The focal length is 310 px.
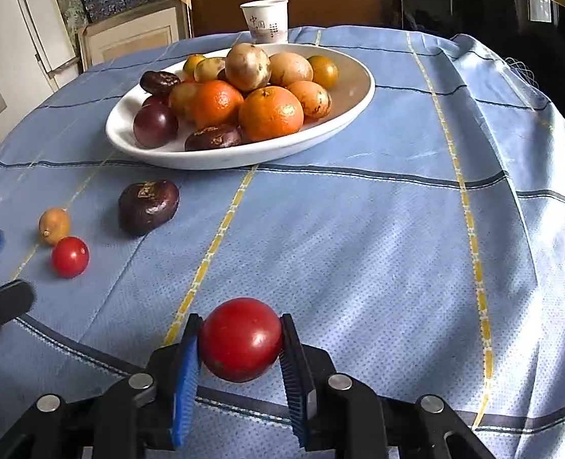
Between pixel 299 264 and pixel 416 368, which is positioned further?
pixel 299 264

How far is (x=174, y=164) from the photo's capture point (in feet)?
0.664

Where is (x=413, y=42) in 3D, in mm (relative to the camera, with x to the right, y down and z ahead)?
(242, -329, 443)

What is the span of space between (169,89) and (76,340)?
0.234 metres

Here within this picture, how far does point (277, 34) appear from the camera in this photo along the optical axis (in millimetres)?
414

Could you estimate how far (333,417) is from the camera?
68mm

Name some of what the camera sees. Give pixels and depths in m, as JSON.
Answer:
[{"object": "tomato", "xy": [240, 338], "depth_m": 0.098}, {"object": "cloth", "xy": [366, 244], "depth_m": 0.178}]

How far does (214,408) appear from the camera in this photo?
122 mm

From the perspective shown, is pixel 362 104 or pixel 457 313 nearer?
pixel 457 313

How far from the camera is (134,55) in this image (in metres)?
0.565

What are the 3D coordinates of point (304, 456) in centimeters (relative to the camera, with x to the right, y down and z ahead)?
(1.3, 9.4, 10.5)

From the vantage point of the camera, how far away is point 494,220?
0.172 meters

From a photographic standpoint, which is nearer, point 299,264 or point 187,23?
point 299,264

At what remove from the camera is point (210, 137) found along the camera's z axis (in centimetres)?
20.6

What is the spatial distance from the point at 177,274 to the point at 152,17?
1.416 m

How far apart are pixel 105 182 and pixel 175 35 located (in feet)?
4.016

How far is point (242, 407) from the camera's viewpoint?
12.2cm

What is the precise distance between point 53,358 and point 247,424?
12.4 centimetres
